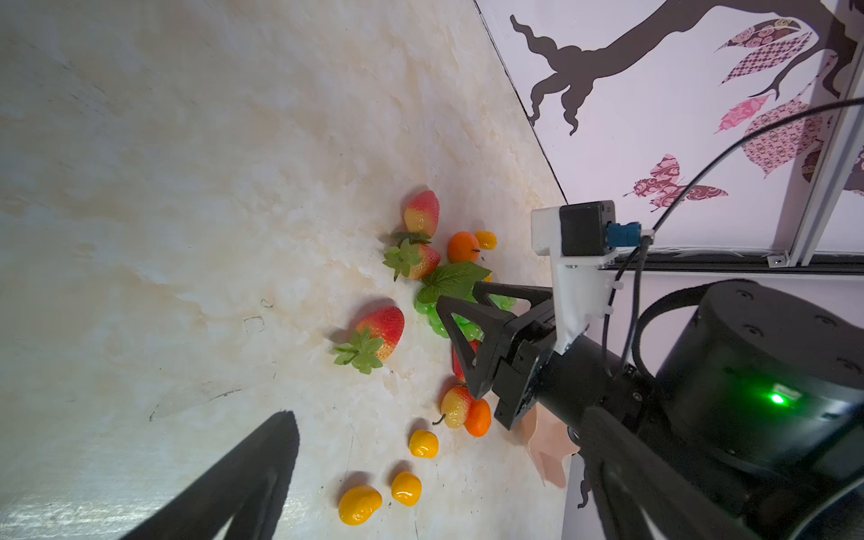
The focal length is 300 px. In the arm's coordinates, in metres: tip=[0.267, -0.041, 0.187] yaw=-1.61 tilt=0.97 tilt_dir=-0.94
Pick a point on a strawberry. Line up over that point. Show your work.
Strawberry: at (376, 334)
Spot straight below the gripper: (246, 350)
Error right in the image ≈ 0.090 m
Error up in the image ≈ 0.003 m
Image right, in the arm's axes = (cos(yaw), sin(yaw)) = (cos(-1.61), sin(-1.61)) = (-0.039, -0.999)
Image up, in the arm's axes = (-sin(yaw), cos(yaw)) = (0.999, -0.039)
Move = error right * image right + error up * image up = 0.090 * (-0.039, -0.999) + 0.003 * (0.999, -0.039) = (-0.001, -0.090) m
Goal = tip + move = (0.267, -0.041) + (-0.001, -0.090) = (0.266, -0.131) m
Length of the move = sqrt((-0.001)^2 + (-0.090)^2) = 0.090 m
Already lined up (within 0.02 m)? 0.090 >= 0.02, so no
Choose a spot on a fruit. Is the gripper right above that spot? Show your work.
Fruit: at (361, 501)
Spot straight below the gripper: (246, 350)
Error right in the image ≈ 0.086 m
Error up in the image ≈ -0.129 m
Image right, in the arm's axes = (cos(yaw), sin(yaw)) = (cos(-1.61), sin(-1.61)) = (-0.039, -0.999)
Image up, in the arm's axes = (-sin(yaw), cos(yaw)) = (0.999, -0.039)
Move = error right * image right + error up * image up = 0.086 * (-0.039, -0.999) + (-0.129) * (0.999, -0.039) = (-0.132, -0.081) m
Goal = tip + move = (0.267, -0.041) + (-0.132, -0.081) = (0.135, -0.122) m
Length of the move = sqrt((-0.132)^2 + (-0.081)^2) = 0.155 m
Lined up (within 0.02 m)? 0.155 >= 0.02, so no
